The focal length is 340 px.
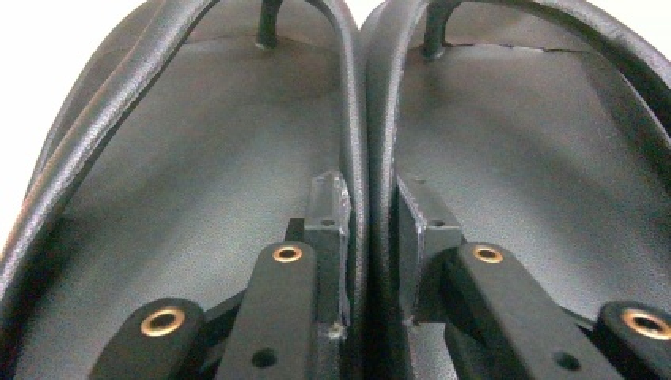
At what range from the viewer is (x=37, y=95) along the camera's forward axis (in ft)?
0.630

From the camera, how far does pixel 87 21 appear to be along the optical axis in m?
0.229

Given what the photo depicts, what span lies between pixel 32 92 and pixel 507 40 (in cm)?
28.1

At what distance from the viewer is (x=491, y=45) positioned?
213 mm

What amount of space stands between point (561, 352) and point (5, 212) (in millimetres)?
211

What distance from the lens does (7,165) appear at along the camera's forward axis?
16.7 cm

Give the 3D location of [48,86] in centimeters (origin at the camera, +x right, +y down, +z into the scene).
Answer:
(-16.6, -6.0, 19.6)

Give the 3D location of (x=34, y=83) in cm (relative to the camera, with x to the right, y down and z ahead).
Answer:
(-17.4, -6.2, 19.6)

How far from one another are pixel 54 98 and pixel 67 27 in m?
0.067

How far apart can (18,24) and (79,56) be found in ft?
0.185

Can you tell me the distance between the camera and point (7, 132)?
0.581 feet

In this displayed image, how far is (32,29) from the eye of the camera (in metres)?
0.221

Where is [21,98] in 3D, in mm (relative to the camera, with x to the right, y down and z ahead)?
(-175, -51, 190)

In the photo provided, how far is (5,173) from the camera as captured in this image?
0.164 meters

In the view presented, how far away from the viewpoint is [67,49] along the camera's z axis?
213 millimetres

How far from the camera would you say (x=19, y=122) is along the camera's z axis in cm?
18.1
